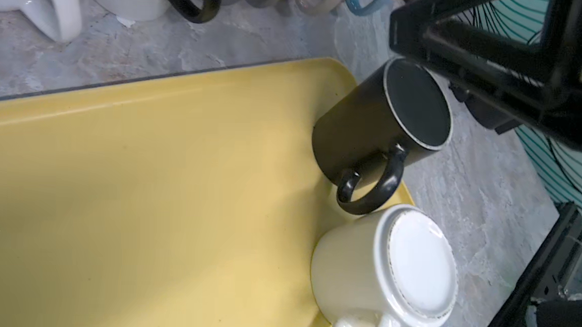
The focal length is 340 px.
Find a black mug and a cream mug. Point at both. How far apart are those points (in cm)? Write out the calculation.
Black mug: pixel (383, 128), depth ≈ 26.2 cm
Cream mug: pixel (383, 275), depth ≈ 22.2 cm
Gap in the image plane ≈ 9.4 cm
Depth gap = 26.2 − 22.2 = 4.0 cm
Distance = √(gap in the image plane² + depth gap²) = √(9.4² + 4.0²) = 10.2 cm
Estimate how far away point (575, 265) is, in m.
0.53
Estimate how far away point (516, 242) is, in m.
0.48
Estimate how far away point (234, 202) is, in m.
0.27
